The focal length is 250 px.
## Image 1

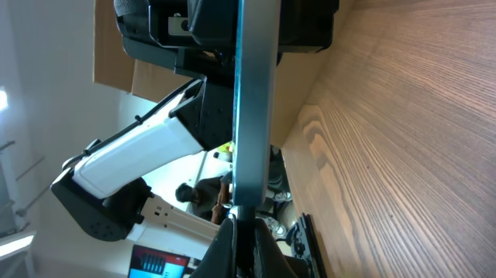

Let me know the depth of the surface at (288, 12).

11 centimetres.

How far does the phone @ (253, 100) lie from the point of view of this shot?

5 centimetres.

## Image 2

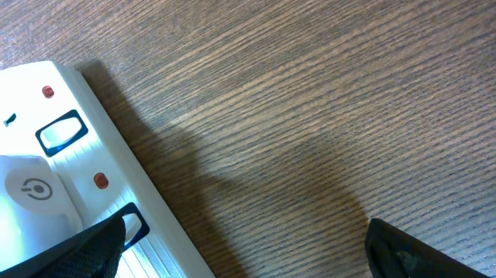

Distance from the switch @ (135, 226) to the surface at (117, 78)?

8 centimetres.

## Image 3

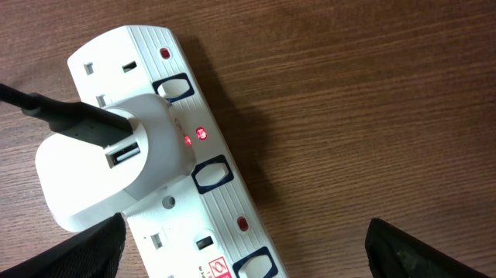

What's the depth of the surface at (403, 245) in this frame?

7 centimetres.

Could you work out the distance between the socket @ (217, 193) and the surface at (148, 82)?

7 centimetres.

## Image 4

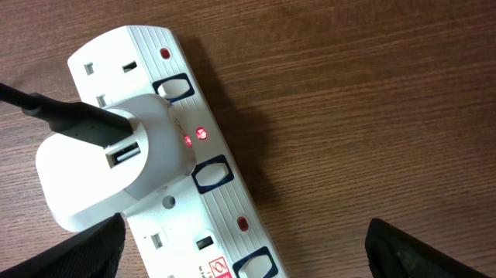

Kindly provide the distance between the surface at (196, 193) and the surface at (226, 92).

7 centimetres.

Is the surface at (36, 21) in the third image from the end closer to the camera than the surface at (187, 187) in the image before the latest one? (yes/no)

No.

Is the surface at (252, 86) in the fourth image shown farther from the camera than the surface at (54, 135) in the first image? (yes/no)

No.

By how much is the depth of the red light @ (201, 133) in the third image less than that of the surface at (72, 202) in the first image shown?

17 centimetres.

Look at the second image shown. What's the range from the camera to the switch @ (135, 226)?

10 centimetres.

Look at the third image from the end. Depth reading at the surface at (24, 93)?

12 centimetres.

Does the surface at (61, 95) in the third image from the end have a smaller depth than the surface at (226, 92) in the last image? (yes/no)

Yes.

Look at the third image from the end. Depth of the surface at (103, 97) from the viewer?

14 centimetres.

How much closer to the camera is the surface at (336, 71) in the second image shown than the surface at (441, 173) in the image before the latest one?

4 centimetres.

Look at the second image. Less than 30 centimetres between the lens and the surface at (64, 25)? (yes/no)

Yes.

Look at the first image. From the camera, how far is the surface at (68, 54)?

236 centimetres.

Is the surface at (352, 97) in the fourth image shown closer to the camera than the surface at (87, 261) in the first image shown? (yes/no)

Yes.

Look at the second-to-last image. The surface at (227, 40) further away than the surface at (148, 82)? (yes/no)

Yes.

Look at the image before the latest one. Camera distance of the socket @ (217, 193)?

13 centimetres.

